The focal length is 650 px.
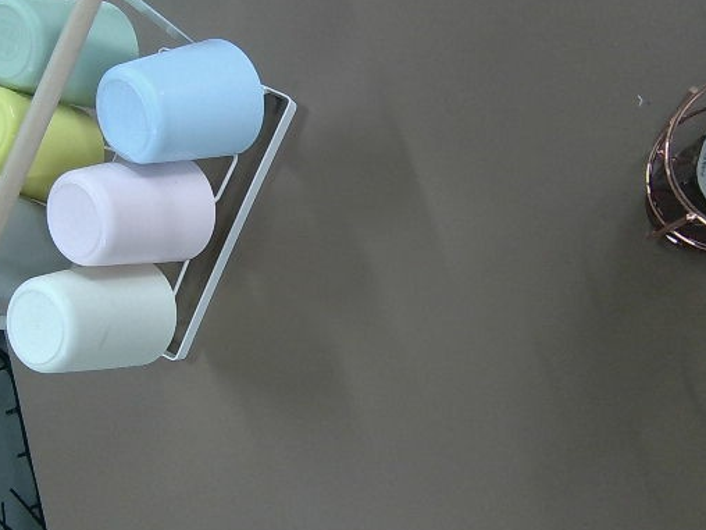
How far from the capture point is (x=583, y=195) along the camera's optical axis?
45.4 centimetres

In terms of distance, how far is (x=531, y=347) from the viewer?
453 mm

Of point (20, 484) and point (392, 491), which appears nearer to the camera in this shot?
point (392, 491)

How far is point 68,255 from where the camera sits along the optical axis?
383mm

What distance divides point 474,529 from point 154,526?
25.6cm

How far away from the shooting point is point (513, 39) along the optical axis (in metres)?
0.477

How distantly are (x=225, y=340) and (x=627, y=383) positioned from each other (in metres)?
0.296

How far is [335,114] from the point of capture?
50.9 cm

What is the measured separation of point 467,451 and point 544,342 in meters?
0.093

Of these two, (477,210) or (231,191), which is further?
(231,191)

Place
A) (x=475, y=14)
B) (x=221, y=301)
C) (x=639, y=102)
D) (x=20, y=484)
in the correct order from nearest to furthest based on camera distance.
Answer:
(x=639, y=102)
(x=475, y=14)
(x=221, y=301)
(x=20, y=484)

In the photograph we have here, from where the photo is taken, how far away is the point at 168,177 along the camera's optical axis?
1.332ft

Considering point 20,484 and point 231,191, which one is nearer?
point 231,191

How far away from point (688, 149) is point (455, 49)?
0.188 metres

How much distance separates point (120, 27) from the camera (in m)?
0.446

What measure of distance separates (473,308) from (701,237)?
0.490ft

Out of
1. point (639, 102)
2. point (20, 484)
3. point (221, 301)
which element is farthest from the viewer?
point (20, 484)

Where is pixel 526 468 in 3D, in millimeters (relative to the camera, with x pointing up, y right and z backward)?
(-139, 118, -446)

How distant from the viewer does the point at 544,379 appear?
0.449m

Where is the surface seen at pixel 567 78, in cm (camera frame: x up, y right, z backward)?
(13.1, 15.0, -46.4)

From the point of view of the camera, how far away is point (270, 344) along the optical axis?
1.660ft

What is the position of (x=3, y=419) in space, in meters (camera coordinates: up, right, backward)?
(-0.354, -0.802, -1.439)

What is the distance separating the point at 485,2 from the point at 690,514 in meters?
0.377
